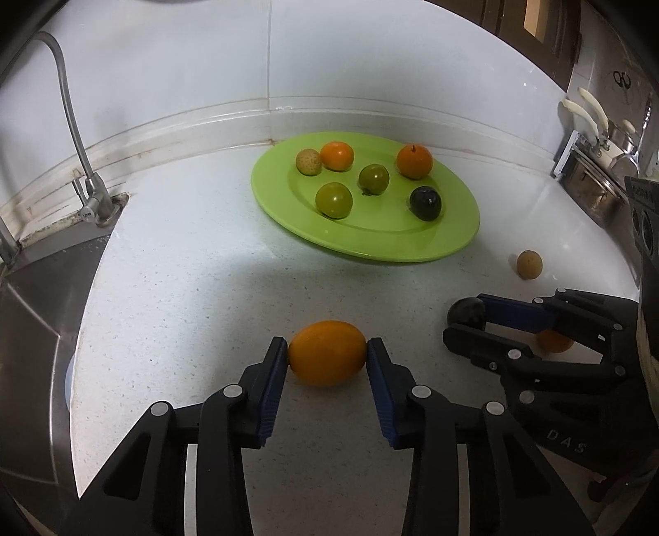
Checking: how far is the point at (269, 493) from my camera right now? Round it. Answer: 0.09 m.
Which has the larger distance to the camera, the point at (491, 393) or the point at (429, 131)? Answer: The point at (429, 131).
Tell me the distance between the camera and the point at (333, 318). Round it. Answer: 0.15 m.
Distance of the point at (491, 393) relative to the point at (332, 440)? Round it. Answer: 0.10 m.
